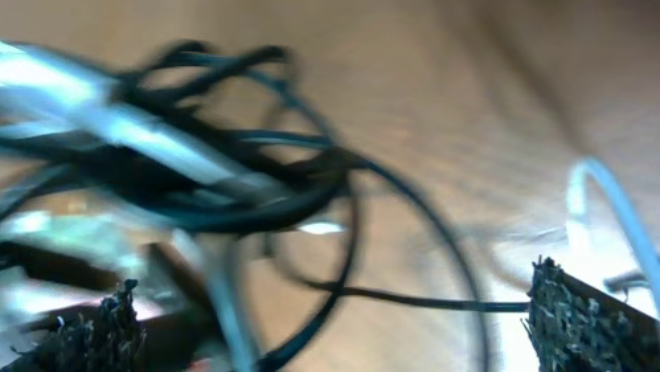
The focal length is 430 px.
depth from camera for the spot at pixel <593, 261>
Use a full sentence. From where the picture was taken, the spot at pixel <593, 261> is about 19.1 centimetres away.
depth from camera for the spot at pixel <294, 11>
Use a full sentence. From where the picture was taken, the spot at pixel <294, 11> is about 35.2 centimetres away.
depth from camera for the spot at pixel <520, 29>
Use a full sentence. From where the picture was taken, the spot at pixel <520, 29> is about 20.9 centimetres away.
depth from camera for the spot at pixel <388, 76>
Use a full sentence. From where the picture was taken, the spot at pixel <388, 76> is about 27.7 centimetres away.
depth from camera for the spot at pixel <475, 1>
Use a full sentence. From where the picture was taken, the spot at pixel <475, 1> is about 22.7 centimetres away.
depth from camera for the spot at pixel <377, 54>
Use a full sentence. From where the picture was taken, the spot at pixel <377, 54> is about 28.3 centimetres away.
